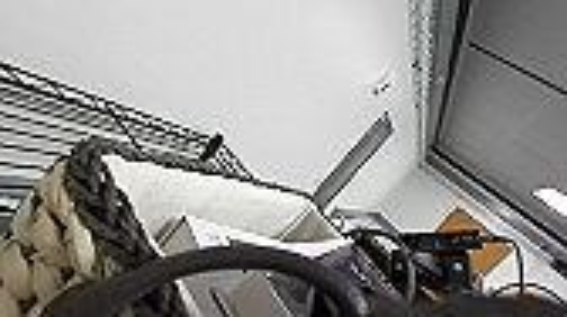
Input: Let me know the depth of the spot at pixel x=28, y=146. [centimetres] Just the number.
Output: 55.3
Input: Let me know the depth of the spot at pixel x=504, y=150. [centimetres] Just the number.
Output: 268.9
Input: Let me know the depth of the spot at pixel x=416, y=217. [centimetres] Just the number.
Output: 380.3
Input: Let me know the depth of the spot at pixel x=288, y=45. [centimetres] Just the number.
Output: 82.1
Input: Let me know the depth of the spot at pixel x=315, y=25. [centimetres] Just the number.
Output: 84.2
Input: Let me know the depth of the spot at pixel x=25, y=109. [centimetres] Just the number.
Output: 49.9
